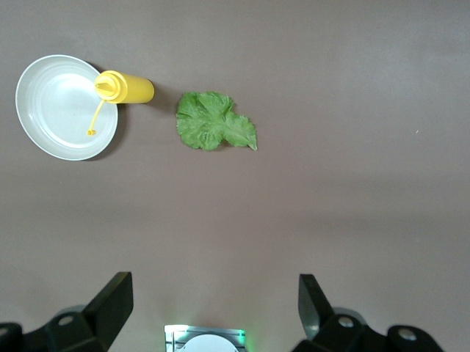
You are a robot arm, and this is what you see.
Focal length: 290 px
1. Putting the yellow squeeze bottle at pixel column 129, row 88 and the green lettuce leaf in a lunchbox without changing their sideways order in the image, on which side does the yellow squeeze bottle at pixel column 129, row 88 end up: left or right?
Left
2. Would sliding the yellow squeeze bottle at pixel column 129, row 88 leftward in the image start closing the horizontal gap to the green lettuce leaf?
No
